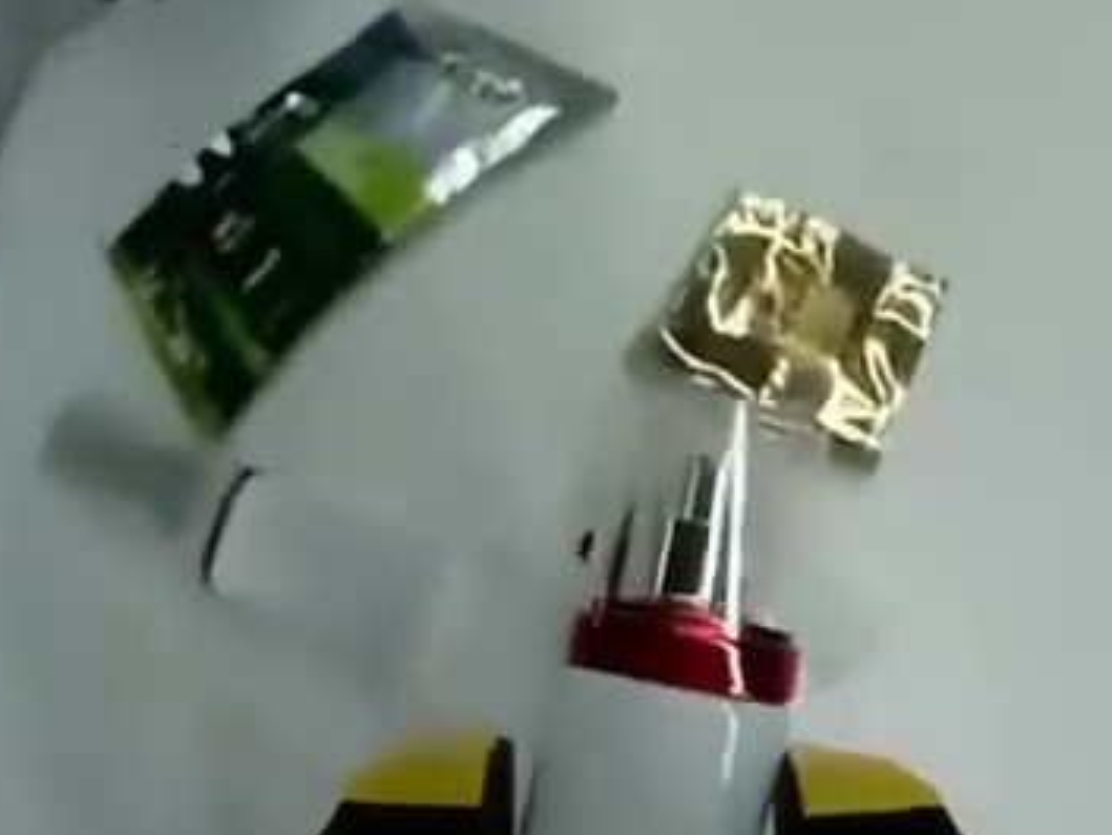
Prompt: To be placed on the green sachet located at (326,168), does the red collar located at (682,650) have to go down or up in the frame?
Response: up

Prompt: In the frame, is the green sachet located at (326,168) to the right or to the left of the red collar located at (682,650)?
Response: left

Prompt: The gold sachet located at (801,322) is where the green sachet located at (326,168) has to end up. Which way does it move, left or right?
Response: right

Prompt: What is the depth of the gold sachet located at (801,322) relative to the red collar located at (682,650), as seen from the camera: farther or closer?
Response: farther

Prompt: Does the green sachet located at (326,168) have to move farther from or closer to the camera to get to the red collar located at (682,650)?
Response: closer

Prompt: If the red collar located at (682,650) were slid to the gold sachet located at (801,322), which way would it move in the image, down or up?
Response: up

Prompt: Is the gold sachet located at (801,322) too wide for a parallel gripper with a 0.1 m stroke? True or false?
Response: false

